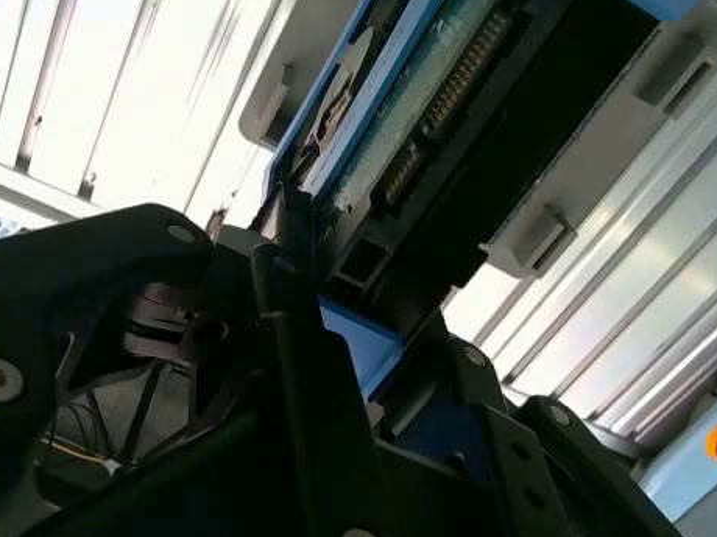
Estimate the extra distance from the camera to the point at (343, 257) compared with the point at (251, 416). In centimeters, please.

Looks like 4.2 centimeters.

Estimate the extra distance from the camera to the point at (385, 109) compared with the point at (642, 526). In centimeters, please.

Looks like 3.9 centimeters.

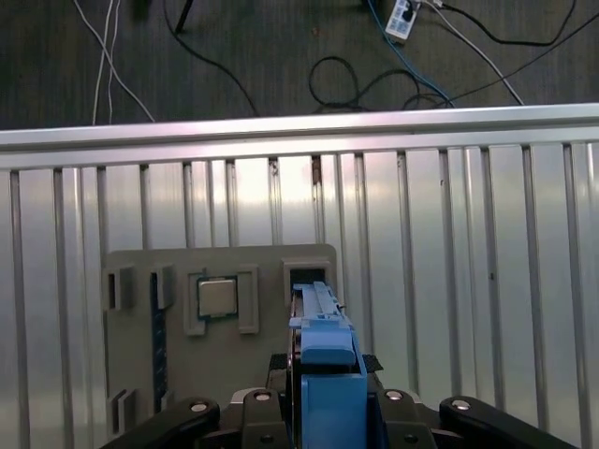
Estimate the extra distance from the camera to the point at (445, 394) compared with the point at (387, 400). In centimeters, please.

Looks like 23.2 centimeters.

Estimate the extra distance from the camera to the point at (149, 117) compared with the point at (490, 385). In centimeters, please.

Looks like 84.1 centimeters.

